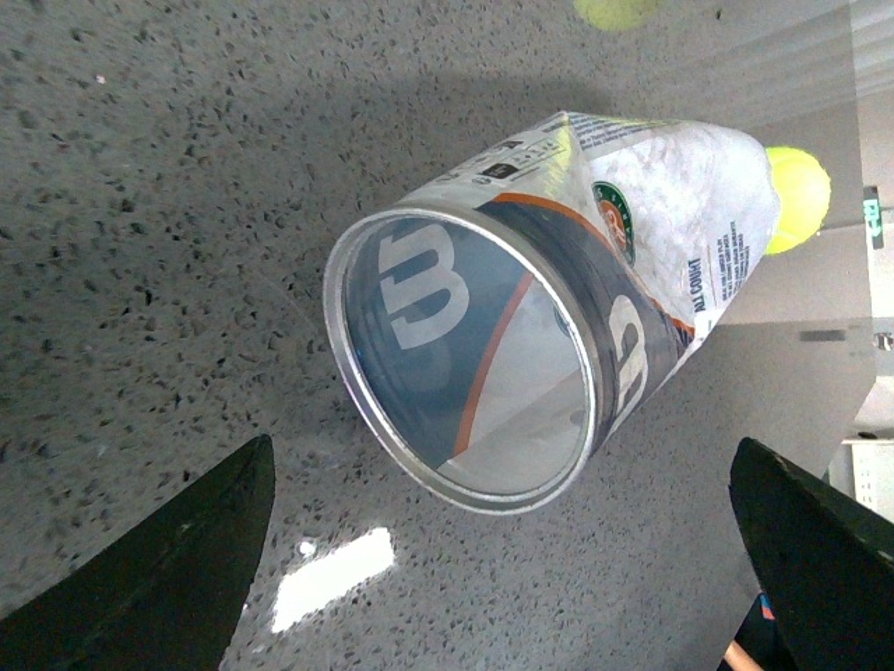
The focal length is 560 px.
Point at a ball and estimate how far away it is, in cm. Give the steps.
Location: (802, 185)
Edge pixels: (799, 150), (799, 243)
Span in pixels = 243 - 150 = 93 px
Physical span ≈ 5.7 cm
Depth = focal length * physical span / span in pixels = 560 * 5.7 / 93 = 34.3 cm
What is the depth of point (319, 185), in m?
0.152
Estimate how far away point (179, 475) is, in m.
0.122
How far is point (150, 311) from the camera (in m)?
0.119
